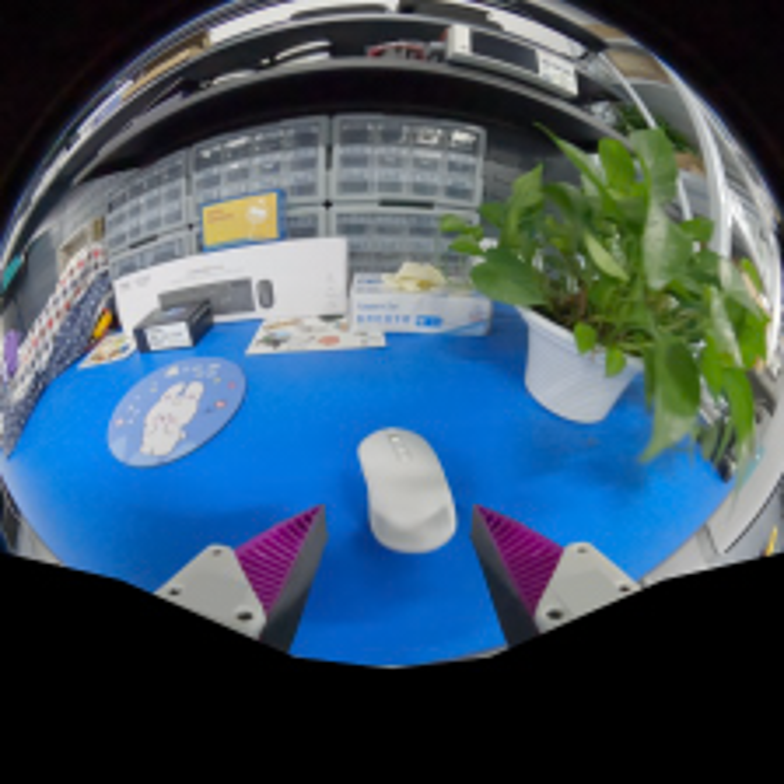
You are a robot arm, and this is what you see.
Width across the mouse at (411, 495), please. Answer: 5.7 centimeters
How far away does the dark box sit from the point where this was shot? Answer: 40.1 centimeters
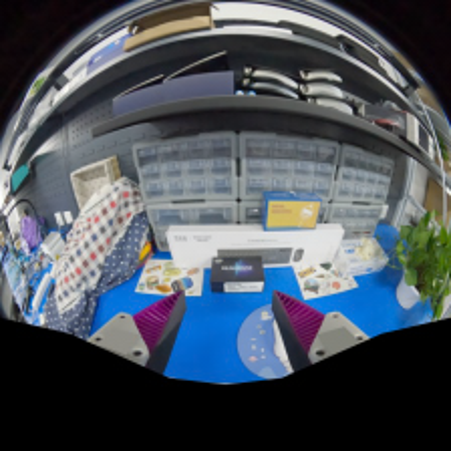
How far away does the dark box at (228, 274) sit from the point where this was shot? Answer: 45.1 centimeters
